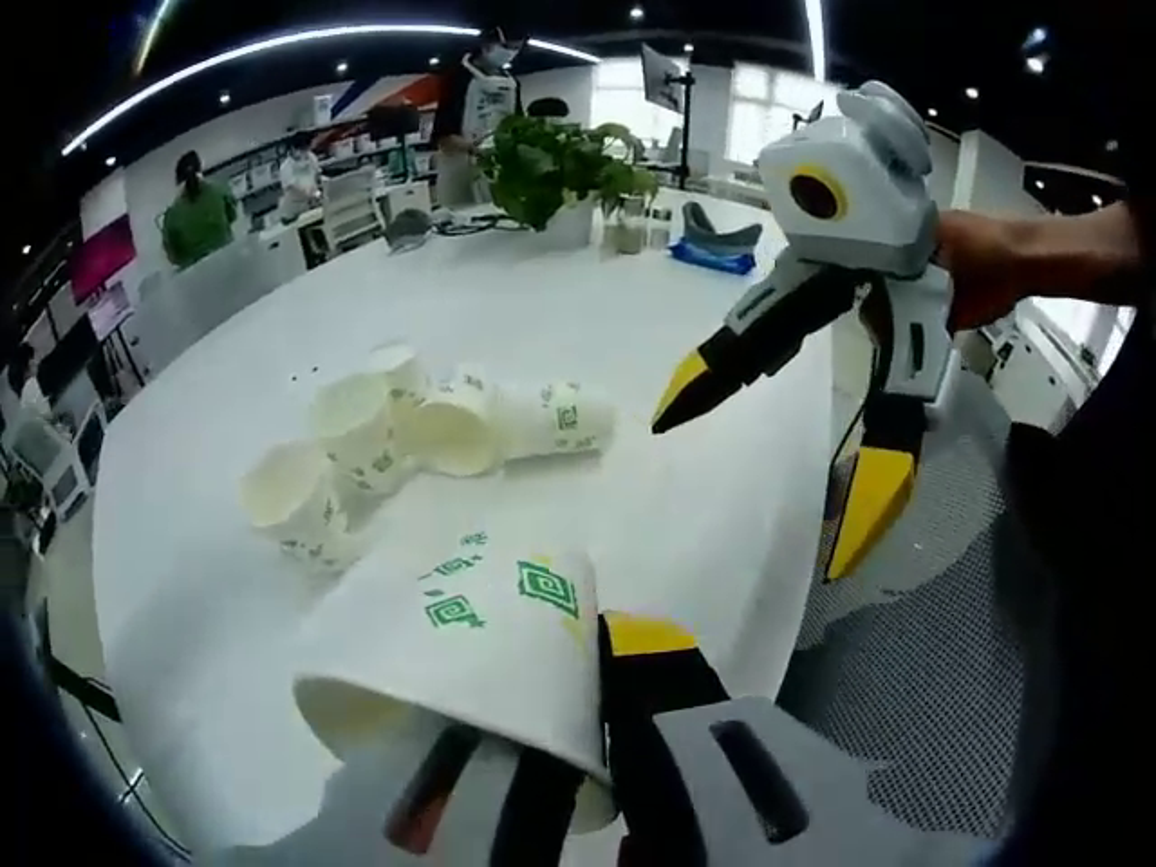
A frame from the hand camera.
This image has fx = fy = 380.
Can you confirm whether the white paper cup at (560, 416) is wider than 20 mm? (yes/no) yes
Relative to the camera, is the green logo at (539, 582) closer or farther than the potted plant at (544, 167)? closer
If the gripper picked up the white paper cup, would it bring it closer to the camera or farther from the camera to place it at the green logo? closer
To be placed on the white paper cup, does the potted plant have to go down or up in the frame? down
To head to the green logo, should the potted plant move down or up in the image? down
